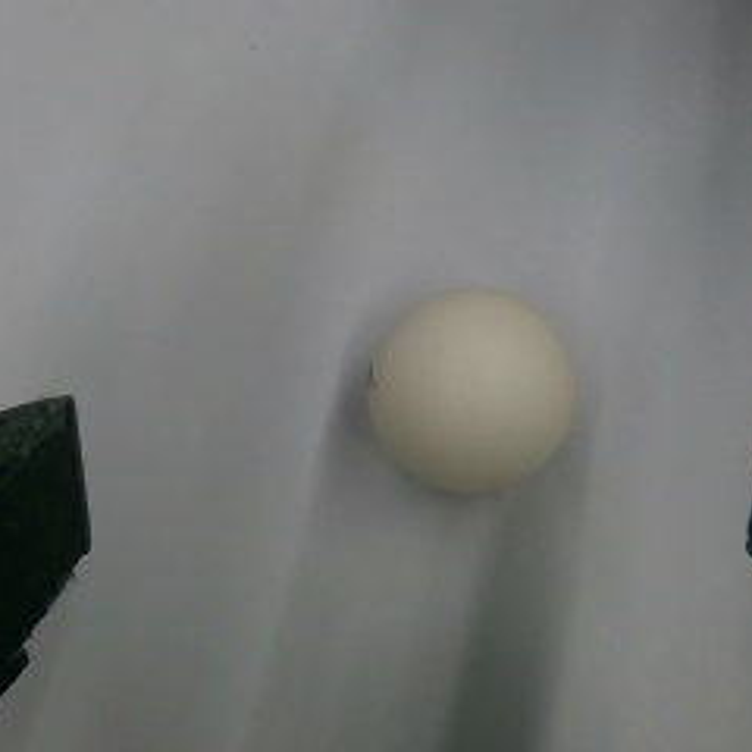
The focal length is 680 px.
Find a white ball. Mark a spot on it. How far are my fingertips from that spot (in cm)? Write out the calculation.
Where the fingertips would meet: at (415, 421), depth ≈ 11.4 cm
White ball: at (471, 390), depth ≈ 12.1 cm
Ahead = object depth - fingertip depth = 12.1 - 11.4 = 0.7 cm
Right of the fingertips ≈ 1.1 cm
Down from the fingertips ≈ -0.5 cm
Total distance = √(ahead² + right² + down²) = √(0.7² + 1.1² + (-0.5)²) = 1.4 cm
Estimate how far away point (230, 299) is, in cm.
17.5
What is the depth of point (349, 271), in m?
0.174
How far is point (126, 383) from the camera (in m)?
0.170
